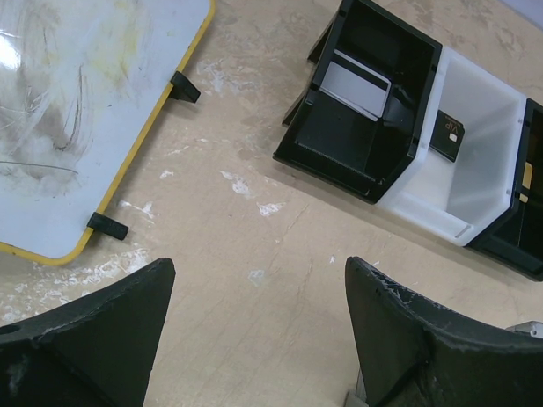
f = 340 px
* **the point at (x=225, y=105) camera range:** 36.3 cm
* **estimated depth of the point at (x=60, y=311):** 8.7 cm
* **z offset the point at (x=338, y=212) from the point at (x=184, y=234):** 5.0 cm
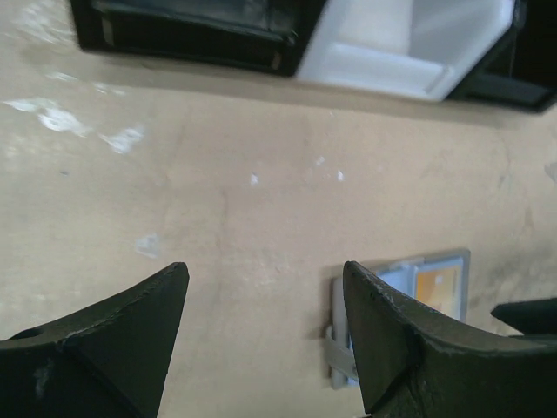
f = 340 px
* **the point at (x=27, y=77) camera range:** 18.6 cm
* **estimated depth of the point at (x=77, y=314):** 8.7 cm
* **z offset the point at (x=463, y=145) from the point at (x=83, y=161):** 11.0 cm
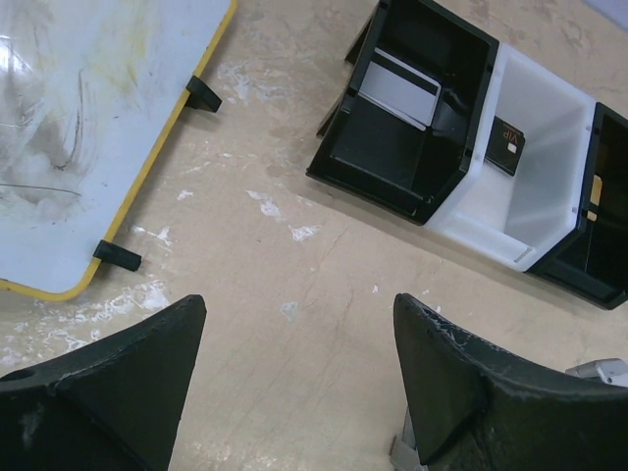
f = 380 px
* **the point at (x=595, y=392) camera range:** 5.4 cm
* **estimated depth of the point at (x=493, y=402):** 6.8 cm
